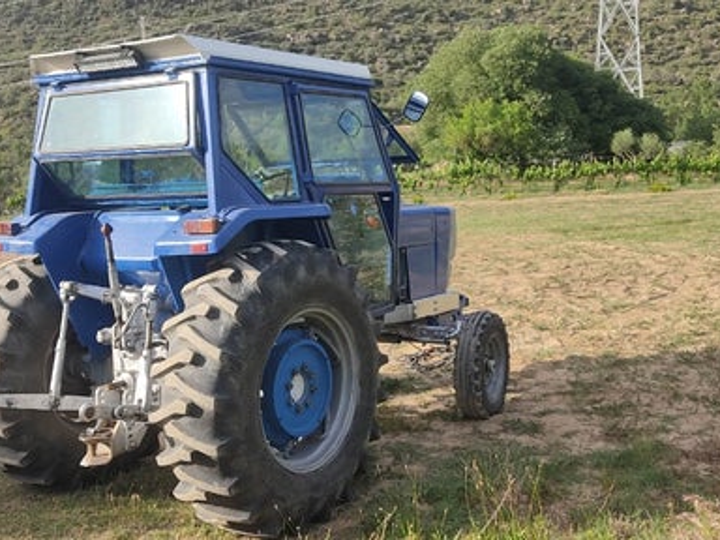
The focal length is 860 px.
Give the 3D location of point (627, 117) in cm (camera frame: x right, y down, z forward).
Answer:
(1814, -1038, 5789)

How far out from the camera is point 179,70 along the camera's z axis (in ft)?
15.0

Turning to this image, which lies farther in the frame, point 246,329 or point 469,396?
point 469,396

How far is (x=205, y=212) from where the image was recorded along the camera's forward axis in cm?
452

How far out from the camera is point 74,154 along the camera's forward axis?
16.6 feet

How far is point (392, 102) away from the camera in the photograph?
6852cm

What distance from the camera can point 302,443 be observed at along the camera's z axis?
185 inches

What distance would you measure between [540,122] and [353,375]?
53019 mm

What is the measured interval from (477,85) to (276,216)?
56603 millimetres

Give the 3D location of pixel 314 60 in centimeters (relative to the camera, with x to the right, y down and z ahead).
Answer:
(-29, -131, 538)

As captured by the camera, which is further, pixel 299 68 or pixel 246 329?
pixel 299 68

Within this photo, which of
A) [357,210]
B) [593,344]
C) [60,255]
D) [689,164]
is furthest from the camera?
[689,164]

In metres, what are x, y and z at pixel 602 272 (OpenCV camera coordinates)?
(3.80, 0.04, 13.34)

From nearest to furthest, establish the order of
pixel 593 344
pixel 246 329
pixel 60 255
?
pixel 246 329 < pixel 60 255 < pixel 593 344

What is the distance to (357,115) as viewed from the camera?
583cm

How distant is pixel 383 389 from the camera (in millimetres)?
7458

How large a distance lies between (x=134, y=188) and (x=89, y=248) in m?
0.44

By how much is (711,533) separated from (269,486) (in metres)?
2.00

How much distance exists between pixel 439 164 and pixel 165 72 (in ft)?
155

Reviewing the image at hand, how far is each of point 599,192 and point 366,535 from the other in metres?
33.8

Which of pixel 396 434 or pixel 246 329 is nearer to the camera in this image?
pixel 246 329

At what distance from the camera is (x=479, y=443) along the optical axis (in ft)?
19.3

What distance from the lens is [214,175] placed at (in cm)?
448
